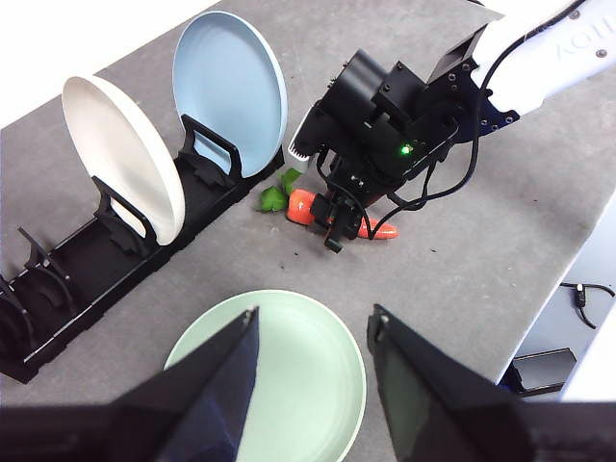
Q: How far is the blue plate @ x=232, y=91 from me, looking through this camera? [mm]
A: Around 558 mm.
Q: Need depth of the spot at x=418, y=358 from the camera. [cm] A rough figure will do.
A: 9 cm.
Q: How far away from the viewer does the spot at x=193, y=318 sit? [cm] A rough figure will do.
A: Estimated at 50 cm.
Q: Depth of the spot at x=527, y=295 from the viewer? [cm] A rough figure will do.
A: Roughly 49 cm.
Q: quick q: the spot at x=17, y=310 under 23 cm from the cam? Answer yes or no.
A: No
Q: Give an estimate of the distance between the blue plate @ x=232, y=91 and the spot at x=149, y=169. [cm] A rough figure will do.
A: Roughly 15 cm in a straight line.
